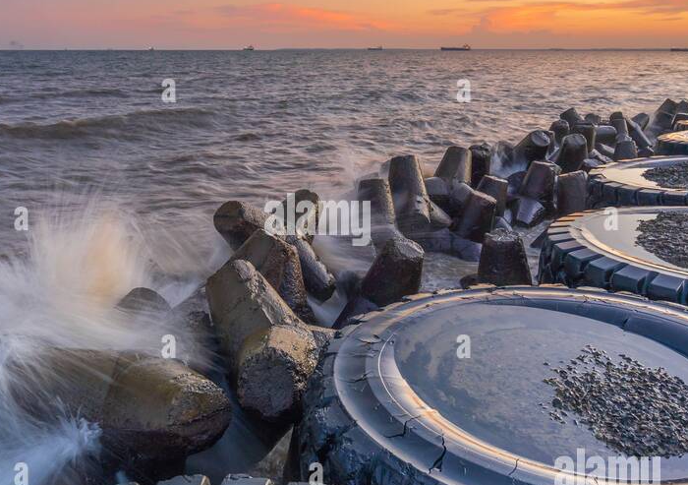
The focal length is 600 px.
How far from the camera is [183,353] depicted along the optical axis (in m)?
4.26

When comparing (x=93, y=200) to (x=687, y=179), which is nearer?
(x=687, y=179)

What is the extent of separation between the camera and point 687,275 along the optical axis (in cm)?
328

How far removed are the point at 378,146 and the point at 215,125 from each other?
651 centimetres

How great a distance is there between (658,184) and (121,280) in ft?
18.4

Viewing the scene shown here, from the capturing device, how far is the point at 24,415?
3910 mm

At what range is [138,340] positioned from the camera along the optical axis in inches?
189

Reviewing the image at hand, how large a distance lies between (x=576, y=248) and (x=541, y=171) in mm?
6182

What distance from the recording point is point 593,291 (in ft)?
10.3

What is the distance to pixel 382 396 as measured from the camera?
2217mm

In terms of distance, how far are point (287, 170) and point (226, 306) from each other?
10104mm

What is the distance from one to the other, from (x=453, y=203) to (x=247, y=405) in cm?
592

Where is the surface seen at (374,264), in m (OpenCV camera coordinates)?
(0.27, 0.20, 5.44)

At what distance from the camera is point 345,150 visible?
16.5 metres

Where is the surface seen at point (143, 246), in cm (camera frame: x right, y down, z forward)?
(-279, 6, 826)

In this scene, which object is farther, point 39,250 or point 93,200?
point 93,200

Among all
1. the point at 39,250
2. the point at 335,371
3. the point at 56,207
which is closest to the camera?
the point at 335,371

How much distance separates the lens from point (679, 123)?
11246 millimetres

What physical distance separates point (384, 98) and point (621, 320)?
27656mm

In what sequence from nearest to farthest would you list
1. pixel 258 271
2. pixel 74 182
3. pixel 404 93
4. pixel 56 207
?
pixel 258 271 → pixel 56 207 → pixel 74 182 → pixel 404 93

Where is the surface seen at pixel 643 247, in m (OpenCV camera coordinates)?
(1.84, 0.04, 3.82)

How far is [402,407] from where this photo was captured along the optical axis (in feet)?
7.07

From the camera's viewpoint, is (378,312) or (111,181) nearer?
(378,312)
